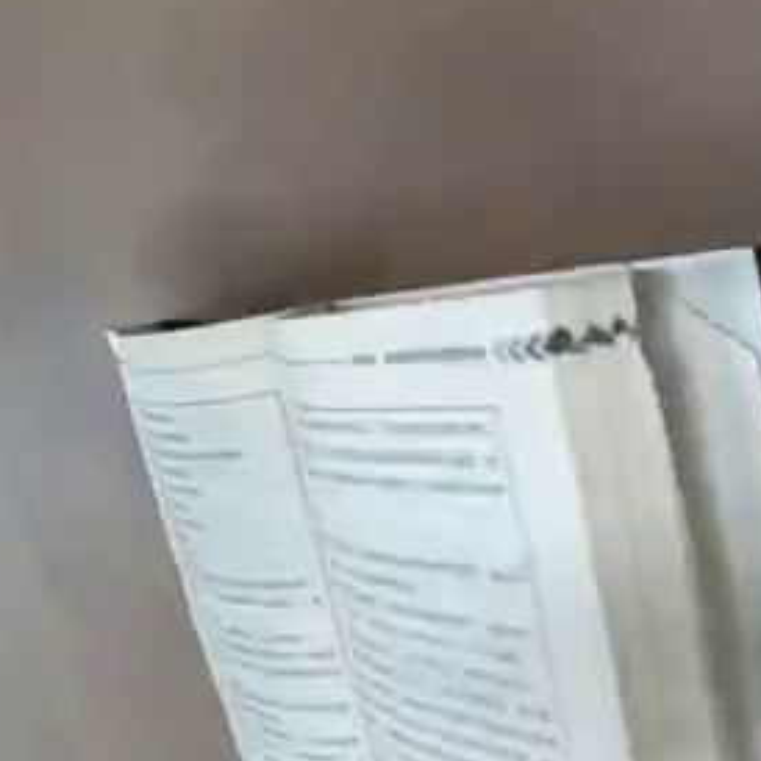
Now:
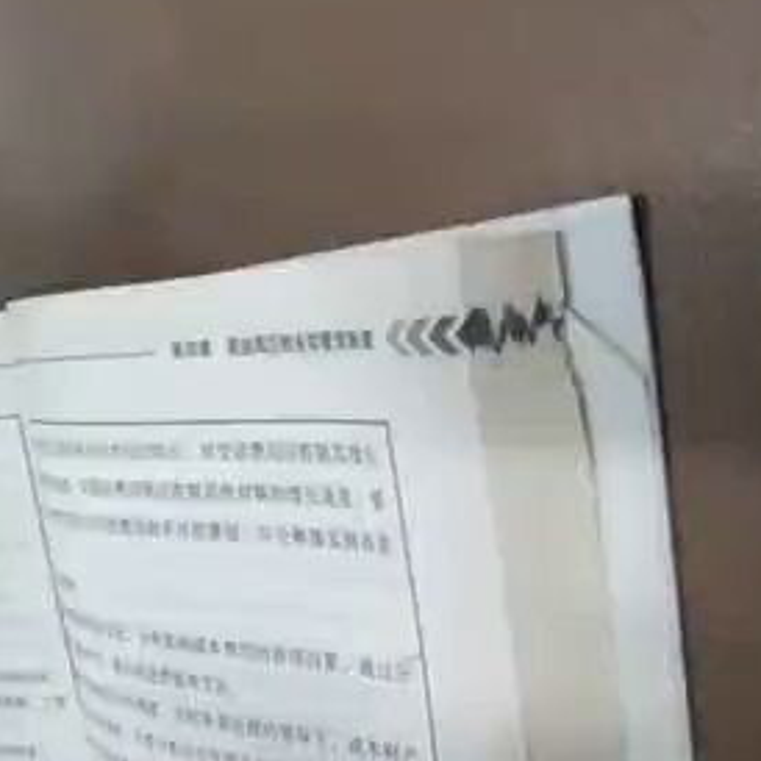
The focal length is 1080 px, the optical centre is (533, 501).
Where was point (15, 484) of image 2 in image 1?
[277, 443]
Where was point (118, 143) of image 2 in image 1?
[343, 190]
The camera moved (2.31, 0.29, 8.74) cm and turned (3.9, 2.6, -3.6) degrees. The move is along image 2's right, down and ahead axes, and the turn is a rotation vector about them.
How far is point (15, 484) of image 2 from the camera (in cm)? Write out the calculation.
In image 1: (277, 443)
Lens distortion: small
Without the rotation = (277, 443) rotated by (-3.9, -2.6, 3.6) degrees = (227, 499)
Shift in x = 227 - 15 = 212 px
Pixels from centre = 227 - 533 = -306 px
Depth = (focal length · move right - pixels from centre · move ahead) / shift = (1080 · 2.31 - (-306) · 8.74) / 212 = (2494.8 - (-2674.44)) / 212 = 5169.24 / 212 = 24.4 cm
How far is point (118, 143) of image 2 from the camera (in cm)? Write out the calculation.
In image 1: (343, 190)
Lens distortion: small
Without the rotation = (343, 190) rotated by (-3.9, -2.6, 3.6) degrees = (313, 253)
Shift in x = 313 - 118 = 195 px
Pixels from centre = 313 - 533 = -220 px
Depth = (focal length · move right - pixels from centre · move ahead) / shift = (1080 · 2.31 - (-220) · 8.74) / 195 = (2494.8 - (-1922.8)) / 195 = 4417.6 / 195 = 22.7 cm
